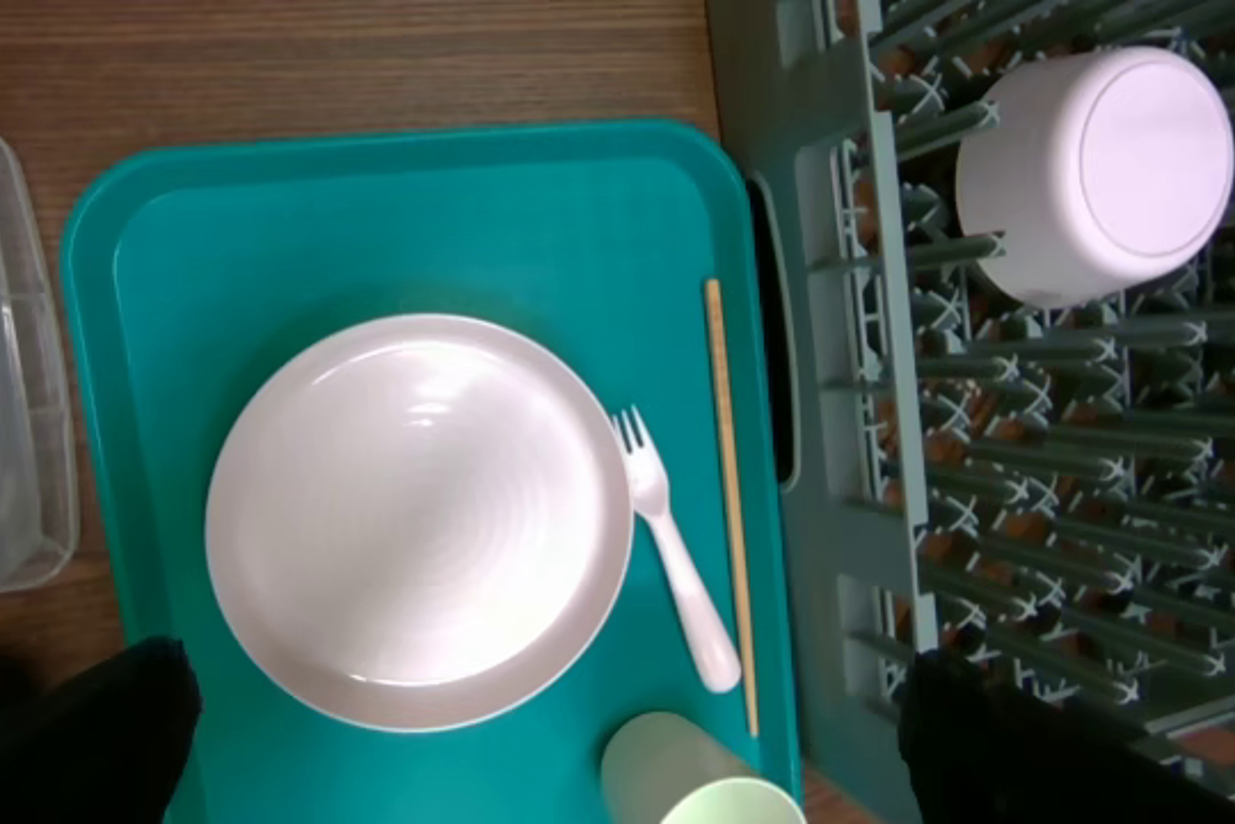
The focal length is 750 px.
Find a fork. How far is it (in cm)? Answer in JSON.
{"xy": [703, 628], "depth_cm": 37.4}
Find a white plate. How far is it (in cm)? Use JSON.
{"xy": [424, 518], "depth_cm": 34.4}
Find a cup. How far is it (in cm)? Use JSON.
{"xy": [678, 781], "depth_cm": 30.7}
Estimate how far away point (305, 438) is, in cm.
32.6
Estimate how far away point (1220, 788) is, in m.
0.347
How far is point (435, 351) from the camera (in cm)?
33.3
